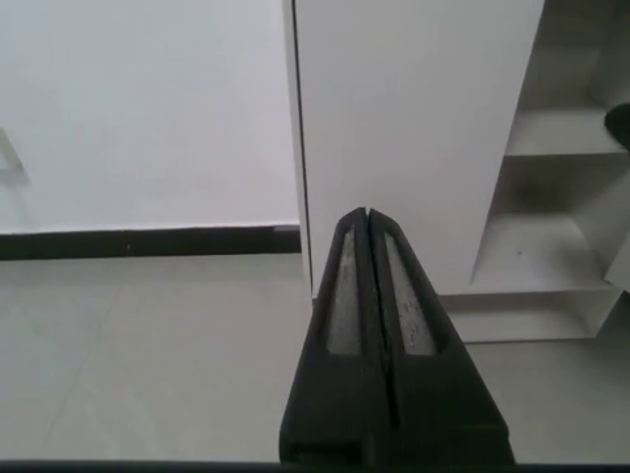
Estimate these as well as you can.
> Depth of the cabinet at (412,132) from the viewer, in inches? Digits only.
16.8
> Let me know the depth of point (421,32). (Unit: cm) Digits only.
37.0
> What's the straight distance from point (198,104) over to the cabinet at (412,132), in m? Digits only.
0.356
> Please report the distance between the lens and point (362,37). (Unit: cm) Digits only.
37.1
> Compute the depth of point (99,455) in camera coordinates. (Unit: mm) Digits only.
544
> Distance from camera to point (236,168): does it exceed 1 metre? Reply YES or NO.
NO
